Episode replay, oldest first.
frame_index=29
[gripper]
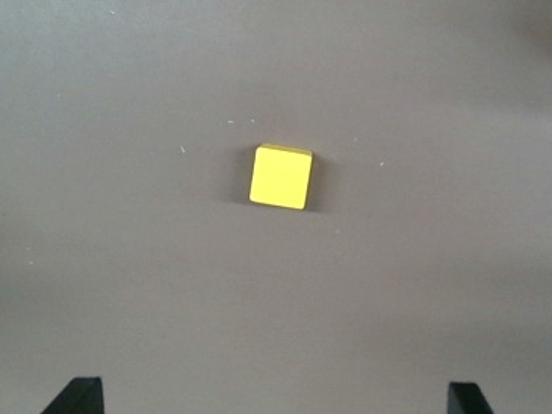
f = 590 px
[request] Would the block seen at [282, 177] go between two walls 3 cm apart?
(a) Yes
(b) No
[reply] b
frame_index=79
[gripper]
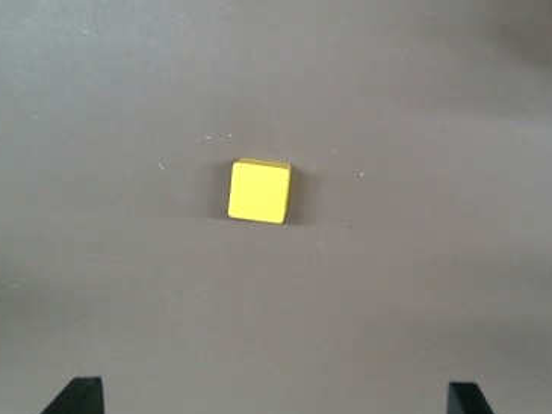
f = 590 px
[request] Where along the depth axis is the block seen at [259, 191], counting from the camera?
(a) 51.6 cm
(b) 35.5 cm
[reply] a
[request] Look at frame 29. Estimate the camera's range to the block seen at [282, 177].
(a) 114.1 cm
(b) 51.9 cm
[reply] b
